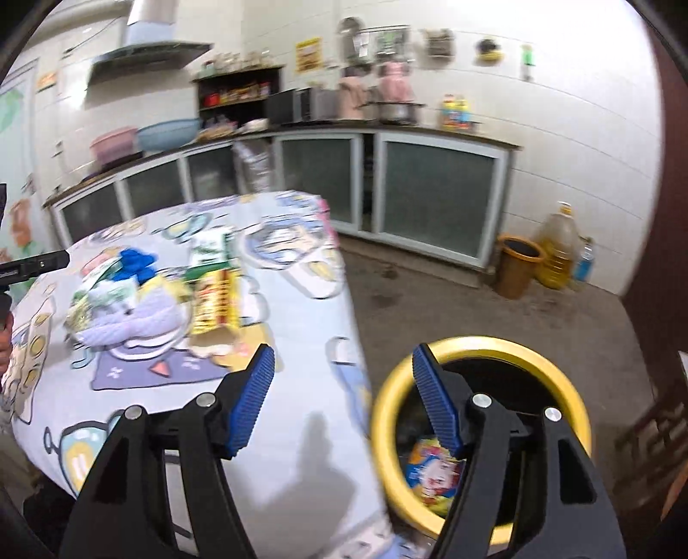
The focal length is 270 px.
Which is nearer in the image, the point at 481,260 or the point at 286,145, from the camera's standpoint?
the point at 481,260

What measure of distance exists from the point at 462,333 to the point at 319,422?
3.153 ft

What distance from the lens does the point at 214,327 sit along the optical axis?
23.5 cm

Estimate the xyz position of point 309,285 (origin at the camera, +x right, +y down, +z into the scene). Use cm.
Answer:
(-4.9, 0.9, 36.7)

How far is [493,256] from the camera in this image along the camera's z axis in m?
1.17

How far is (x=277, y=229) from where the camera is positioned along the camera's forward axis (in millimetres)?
521

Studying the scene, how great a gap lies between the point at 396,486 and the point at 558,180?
1.78 m

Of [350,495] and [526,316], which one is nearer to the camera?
[350,495]

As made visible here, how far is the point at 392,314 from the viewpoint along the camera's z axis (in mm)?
1116

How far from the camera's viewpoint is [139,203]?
1219 mm

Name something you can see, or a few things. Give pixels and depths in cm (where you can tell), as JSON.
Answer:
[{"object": "pale wrapper", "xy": [129, 318], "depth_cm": 24.7}, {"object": "orange bucket", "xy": [516, 267], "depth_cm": 108.3}, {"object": "yellow-rimmed black bin", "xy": [559, 379], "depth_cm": 24.9}, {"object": "yellow packet", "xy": [215, 301], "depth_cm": 27.0}, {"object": "oil jug", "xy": [559, 245], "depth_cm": 115.4}, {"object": "yellow snack bag", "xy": [430, 473]}]

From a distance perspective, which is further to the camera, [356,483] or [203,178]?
[203,178]

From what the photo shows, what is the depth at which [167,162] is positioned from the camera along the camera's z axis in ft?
4.20

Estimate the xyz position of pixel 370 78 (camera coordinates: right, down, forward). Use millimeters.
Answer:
(179, -1392, 1445)

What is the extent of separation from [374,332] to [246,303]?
29.93 inches

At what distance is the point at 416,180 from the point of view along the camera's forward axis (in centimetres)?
116.2

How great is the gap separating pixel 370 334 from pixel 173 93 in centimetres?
241.2

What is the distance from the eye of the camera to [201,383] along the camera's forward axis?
21.6 cm
